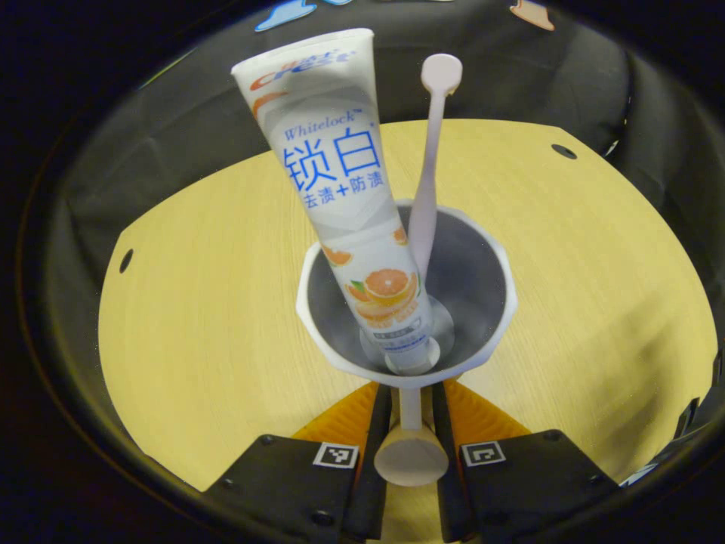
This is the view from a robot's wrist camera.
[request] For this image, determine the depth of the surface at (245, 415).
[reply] about 159 mm
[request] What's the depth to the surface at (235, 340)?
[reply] about 192 mm
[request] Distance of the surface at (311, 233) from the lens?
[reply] about 231 mm
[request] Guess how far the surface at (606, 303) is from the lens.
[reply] about 139 mm
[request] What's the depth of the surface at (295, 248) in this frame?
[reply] about 226 mm
